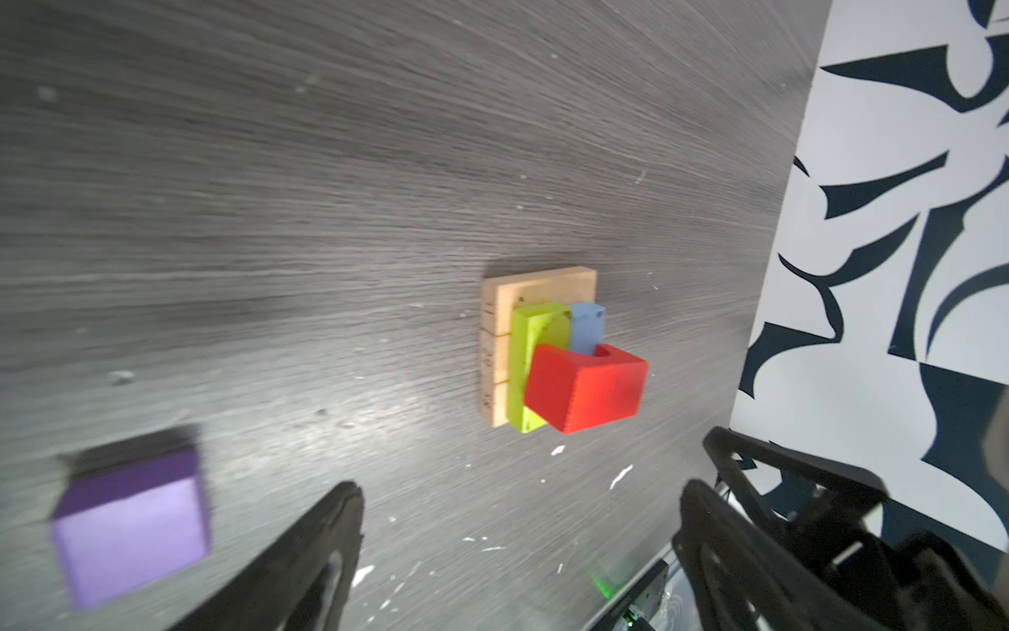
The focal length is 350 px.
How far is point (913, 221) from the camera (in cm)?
41.4
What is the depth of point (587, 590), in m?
0.335
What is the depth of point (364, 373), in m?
0.150
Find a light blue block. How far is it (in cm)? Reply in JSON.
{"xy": [586, 314], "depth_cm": 19.2}
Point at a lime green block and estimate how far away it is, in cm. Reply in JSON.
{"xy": [541, 325], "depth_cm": 17.2}
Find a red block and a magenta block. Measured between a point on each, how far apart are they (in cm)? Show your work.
Red block: pixel (583, 390), depth ≈ 15.4 cm
Magenta block: pixel (131, 527), depth ≈ 10.1 cm
Gap in the image plane ≈ 14.1 cm
Depth gap = 15.4 − 10.1 = 5.3 cm
Total distance = √(gap in the image plane² + depth gap²) = √(14.1² + 5.3²) = 15.1 cm
